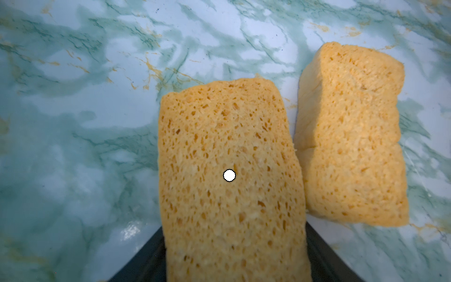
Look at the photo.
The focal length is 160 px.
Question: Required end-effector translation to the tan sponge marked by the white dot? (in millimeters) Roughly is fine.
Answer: The displacement from the fingertips to the tan sponge marked by the white dot in the end-effector frame is 2 mm left, 38 mm up and 5 mm back.

